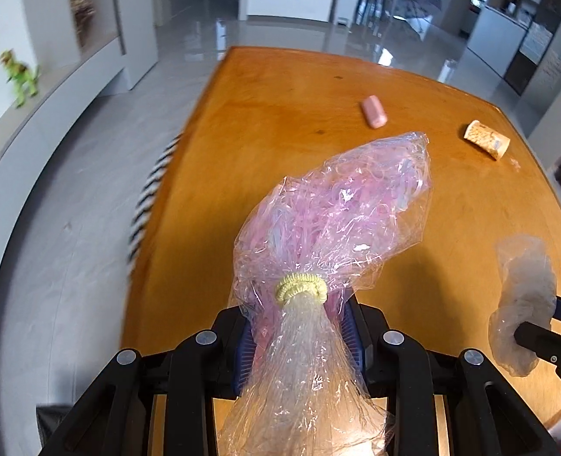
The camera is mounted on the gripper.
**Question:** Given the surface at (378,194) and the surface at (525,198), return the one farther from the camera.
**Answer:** The surface at (525,198).

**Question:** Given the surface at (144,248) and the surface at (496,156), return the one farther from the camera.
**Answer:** The surface at (496,156).

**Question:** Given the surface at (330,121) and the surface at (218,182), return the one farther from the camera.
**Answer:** The surface at (330,121).

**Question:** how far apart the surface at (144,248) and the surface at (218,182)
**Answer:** Approx. 102 millimeters.

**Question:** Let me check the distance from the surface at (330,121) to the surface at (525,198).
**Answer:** Approx. 381 millimeters.

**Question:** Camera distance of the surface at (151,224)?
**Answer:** Approx. 243 millimeters.

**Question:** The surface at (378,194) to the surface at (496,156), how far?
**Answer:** Approx. 450 millimeters.

